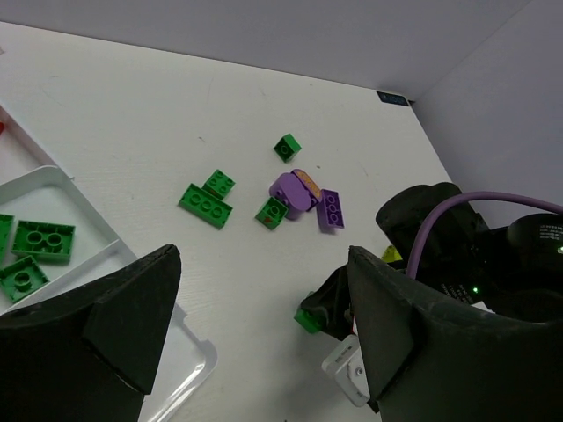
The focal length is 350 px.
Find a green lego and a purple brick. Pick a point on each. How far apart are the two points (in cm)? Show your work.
Green lego: at (200, 202), depth ≈ 44.5 cm
Purple brick: at (329, 211), depth ≈ 53.1 cm
Difference across the image ≈ 18.0 cm
Depth difference = 53.1 - 44.5 = 8.6 cm
Straight-line distance = √(difference across the image² + depth difference²) = √(18.0² + 8.6²) = 19.9 cm
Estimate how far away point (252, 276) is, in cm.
44.2
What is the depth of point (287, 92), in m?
0.646
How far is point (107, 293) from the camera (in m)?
0.090
